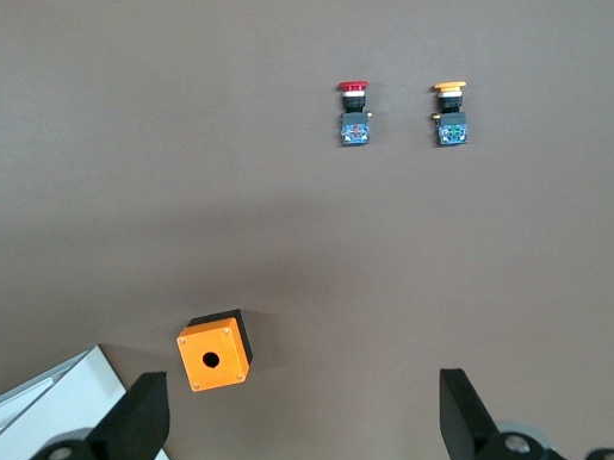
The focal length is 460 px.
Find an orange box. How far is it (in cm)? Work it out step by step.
Position in the image: (214, 345)
Edge pixels: (182, 359), (248, 343)
Size in pixels = √((248 − 182)² + (359 − 343)²) = 68 px
Real size ≈ 8.6 cm
Depth = focal length × real size / size in pixels = 460 × 8.6 / 68 = 58.2 cm
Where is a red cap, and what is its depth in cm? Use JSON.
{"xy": [348, 86], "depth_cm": 56.8}
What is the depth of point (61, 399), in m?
0.538
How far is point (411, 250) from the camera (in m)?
0.628
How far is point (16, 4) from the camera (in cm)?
58.1
